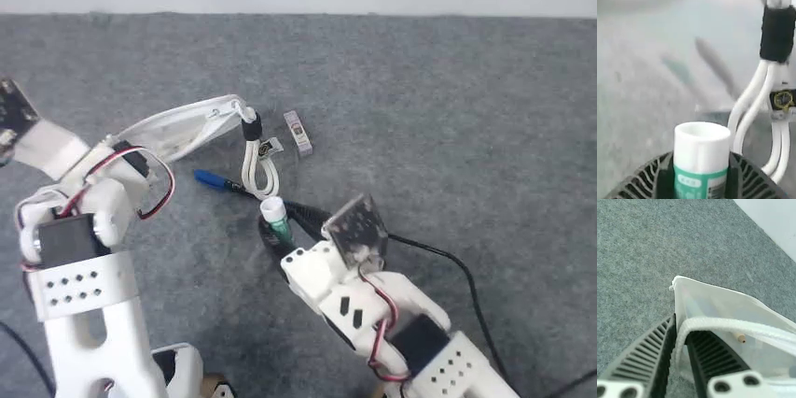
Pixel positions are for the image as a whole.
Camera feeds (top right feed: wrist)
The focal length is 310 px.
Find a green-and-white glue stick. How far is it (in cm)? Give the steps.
Position in the image: (697, 188)
Endpoints: (674, 191), (724, 194)
Size in pixels = sqrt((724 - 674)^2 + (194 - 191)^2) = 50 px
Physical size ≈ 1.9 cm
Depth = focal length * physical size / size in pixels = 310 * 1.9 / 50 = 11.8 cm
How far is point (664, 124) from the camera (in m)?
0.320
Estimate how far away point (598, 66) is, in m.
0.402
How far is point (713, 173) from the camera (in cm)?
11.3
